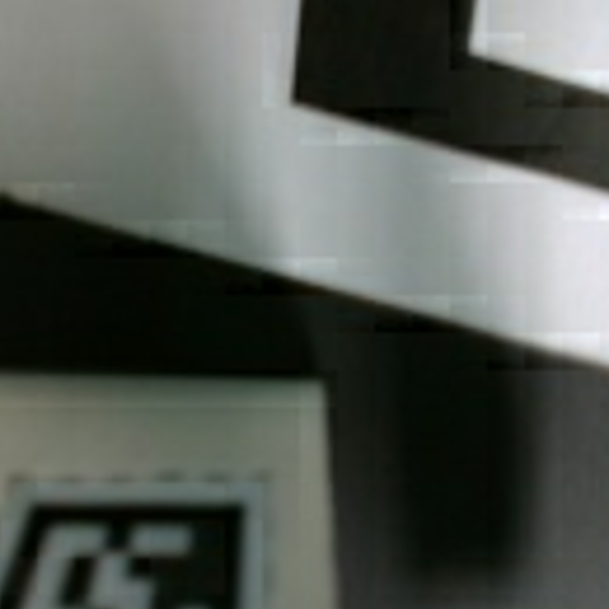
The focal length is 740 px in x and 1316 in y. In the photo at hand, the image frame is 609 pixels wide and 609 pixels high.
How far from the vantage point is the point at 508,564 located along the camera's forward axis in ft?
0.297

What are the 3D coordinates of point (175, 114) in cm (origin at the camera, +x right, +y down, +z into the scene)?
(-1.4, -1.1, 7.9)

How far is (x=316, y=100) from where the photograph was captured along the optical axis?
79 mm

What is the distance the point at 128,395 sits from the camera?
81mm

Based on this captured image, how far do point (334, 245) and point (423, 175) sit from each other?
11 mm

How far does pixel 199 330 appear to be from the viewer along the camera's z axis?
8.4 centimetres

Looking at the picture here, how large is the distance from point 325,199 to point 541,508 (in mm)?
34

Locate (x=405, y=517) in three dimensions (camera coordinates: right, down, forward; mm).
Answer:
(12, 15, 89)

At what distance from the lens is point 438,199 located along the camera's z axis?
0.268 ft

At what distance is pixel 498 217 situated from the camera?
0.269 feet

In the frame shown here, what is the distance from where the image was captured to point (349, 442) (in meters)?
0.087

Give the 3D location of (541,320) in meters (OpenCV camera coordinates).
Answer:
(0.027, 0.001, 0.084)

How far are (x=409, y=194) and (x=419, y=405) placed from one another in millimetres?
14

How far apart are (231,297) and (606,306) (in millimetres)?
43

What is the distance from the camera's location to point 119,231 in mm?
82

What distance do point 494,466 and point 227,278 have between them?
34mm

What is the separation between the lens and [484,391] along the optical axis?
0.086 metres
